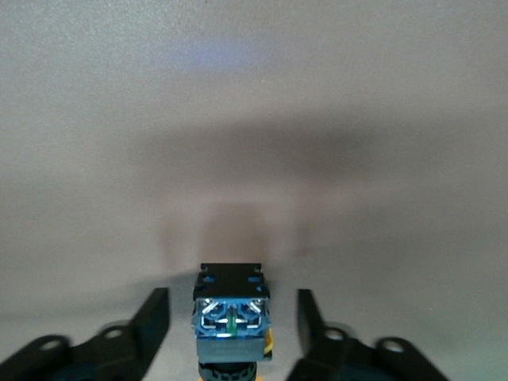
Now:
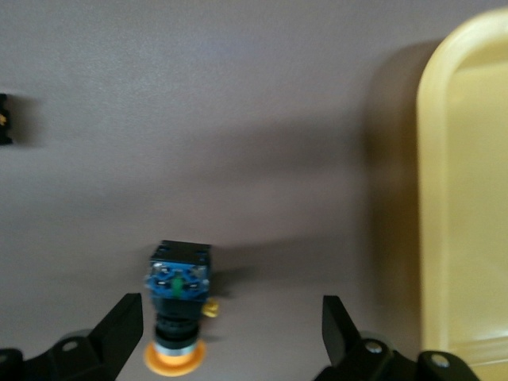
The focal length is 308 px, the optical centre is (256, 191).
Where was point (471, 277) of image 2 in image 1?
out of view
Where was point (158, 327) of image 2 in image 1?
moved
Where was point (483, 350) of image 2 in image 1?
out of view
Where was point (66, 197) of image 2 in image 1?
out of view
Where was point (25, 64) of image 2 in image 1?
out of view
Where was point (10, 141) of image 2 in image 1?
out of view
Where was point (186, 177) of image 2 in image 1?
out of view
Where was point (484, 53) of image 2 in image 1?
out of view
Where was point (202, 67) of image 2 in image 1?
out of view
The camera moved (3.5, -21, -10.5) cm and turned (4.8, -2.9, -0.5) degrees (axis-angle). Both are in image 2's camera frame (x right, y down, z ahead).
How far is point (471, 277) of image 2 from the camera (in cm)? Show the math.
Match in image 1: out of view, so can't triangulate
Depth by eye ≈ 21.3 cm
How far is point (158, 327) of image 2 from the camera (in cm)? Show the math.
Match in image 1: it moved, so can't triangulate
Depth by eye ≈ 19.2 cm
